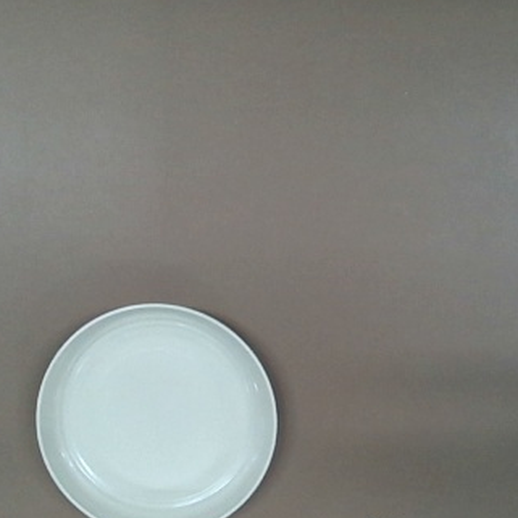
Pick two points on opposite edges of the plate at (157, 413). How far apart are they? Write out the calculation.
Physical size ~ 19.7 cm
Edges: (37, 420), (276, 420)
Size in the image = 276 - 37 = 239 px
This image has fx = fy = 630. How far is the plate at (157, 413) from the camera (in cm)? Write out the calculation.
Distance = focal length * physical size / size in the image = 630 * 19.7 / 239 = 51.9 cm
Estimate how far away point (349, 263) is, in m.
0.518
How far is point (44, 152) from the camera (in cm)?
51.6
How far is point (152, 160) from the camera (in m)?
0.514
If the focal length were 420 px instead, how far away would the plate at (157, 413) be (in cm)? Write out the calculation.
Distance = focal length * physical size / size in the image = 420 * 19.7 / 239 = 34.6 cm
